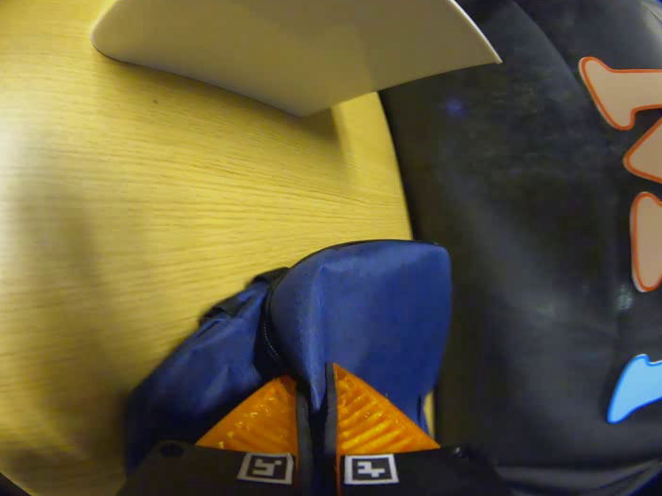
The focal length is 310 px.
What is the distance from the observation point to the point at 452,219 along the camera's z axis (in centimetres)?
43.8

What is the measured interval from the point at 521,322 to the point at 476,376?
0.136 metres

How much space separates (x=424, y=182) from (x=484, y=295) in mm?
222

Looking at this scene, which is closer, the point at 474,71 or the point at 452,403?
the point at 474,71

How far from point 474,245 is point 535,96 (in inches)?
10.80

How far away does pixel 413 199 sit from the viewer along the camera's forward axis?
0.482 meters

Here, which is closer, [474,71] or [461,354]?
[474,71]

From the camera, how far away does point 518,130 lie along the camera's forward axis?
33.8cm

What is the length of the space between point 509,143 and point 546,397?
0.452m

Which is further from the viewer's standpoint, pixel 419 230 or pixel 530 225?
pixel 419 230

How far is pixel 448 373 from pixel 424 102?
52.4 cm

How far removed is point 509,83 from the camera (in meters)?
0.325

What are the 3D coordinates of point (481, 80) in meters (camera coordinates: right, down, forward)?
(0.229, -0.284, 0.351)

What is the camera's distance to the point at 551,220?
33.5 centimetres

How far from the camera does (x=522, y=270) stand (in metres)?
0.369

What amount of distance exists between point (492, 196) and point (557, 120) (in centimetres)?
16.7

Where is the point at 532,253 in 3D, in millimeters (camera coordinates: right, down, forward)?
(282, 8, 358)

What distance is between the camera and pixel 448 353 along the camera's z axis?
1.525 feet

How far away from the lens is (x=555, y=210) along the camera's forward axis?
329mm

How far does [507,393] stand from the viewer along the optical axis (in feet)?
1.281

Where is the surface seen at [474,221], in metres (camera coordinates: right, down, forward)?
(0.213, -0.045, 0.414)
